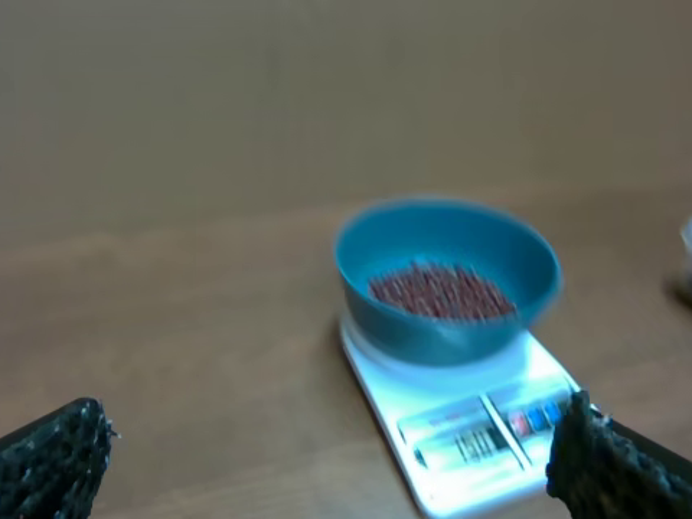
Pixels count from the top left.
In terms of distance to the camera, which is greater: the spot at (431, 293) or the spot at (326, 224)?
Options: the spot at (326, 224) | the spot at (431, 293)
Answer:
the spot at (326, 224)
Q: distance between the spot at (326, 224) and the spot at (431, 293)?
Options: 0.389 m | 0.235 m | 1.073 m | 0.646 m
Answer:
0.235 m
what is distance of the spot at (198, 118) to the camera
Options: 0.542 m | 0.820 m
Answer:
0.542 m
Let me check the distance from the spot at (538, 382) to the spot at (198, 118).
Options: 0.204 m | 0.137 m | 0.450 m | 0.303 m
Answer:
0.450 m
